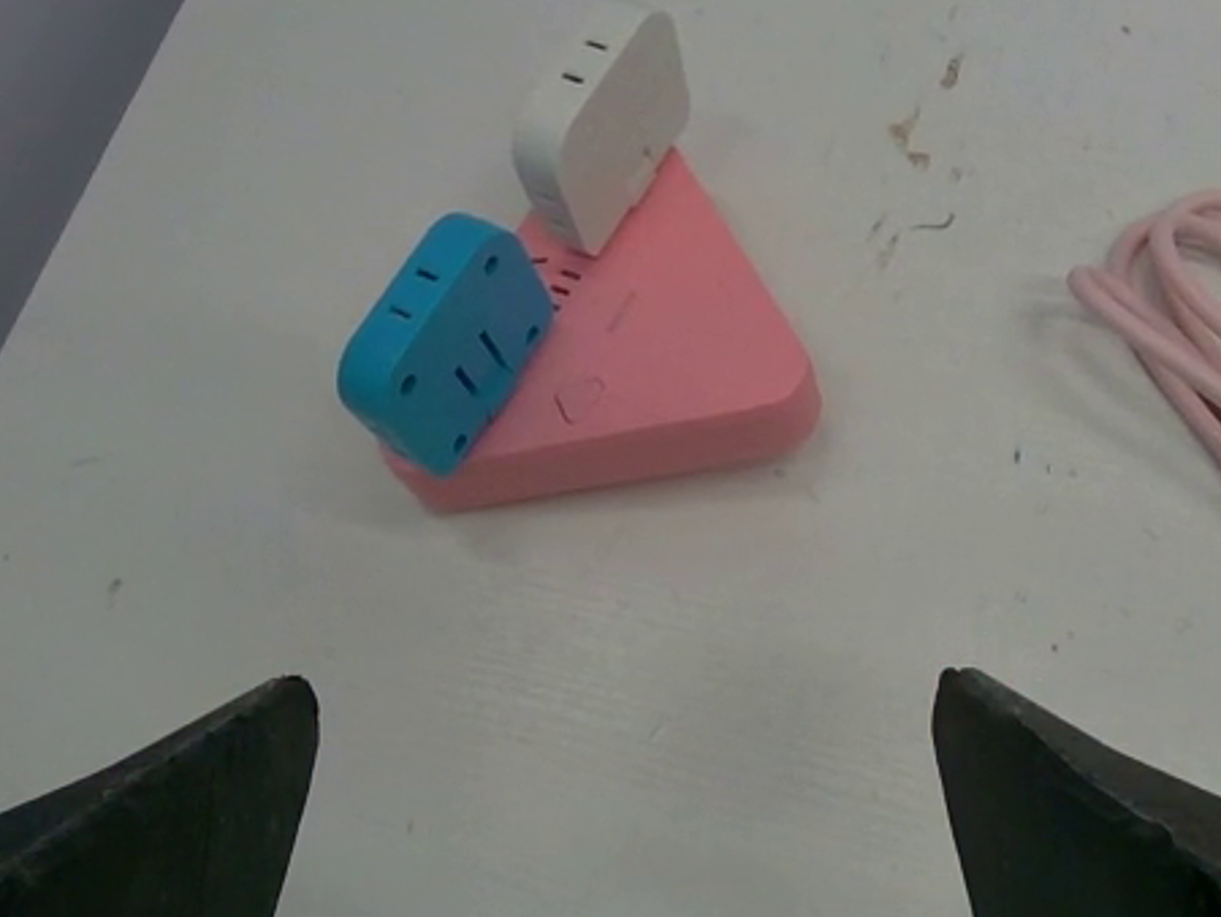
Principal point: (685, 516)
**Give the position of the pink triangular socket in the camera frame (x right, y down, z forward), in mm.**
[-4, -43, 312]

